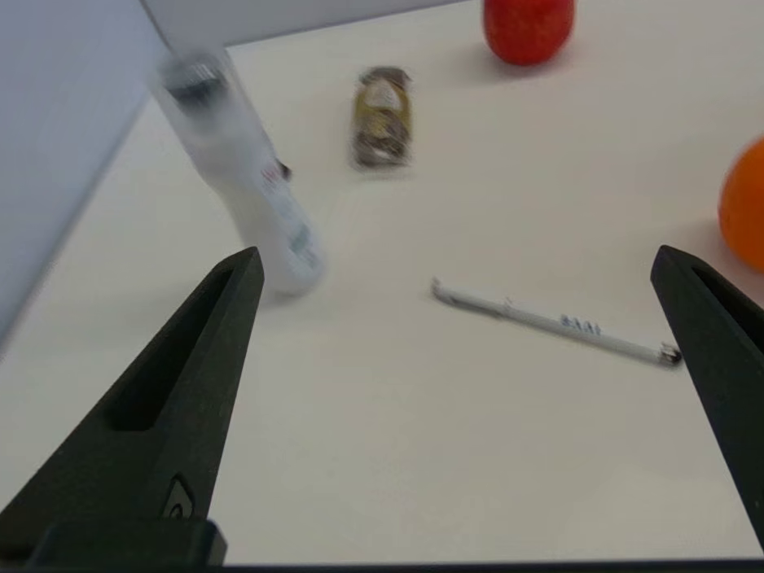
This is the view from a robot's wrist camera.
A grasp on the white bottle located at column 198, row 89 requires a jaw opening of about 3.5 centimeters.
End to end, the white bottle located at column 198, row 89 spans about 14.2 centimeters.
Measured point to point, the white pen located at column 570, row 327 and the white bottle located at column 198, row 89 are 21.0 centimeters apart.
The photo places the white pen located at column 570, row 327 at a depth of 27.2 centimeters.
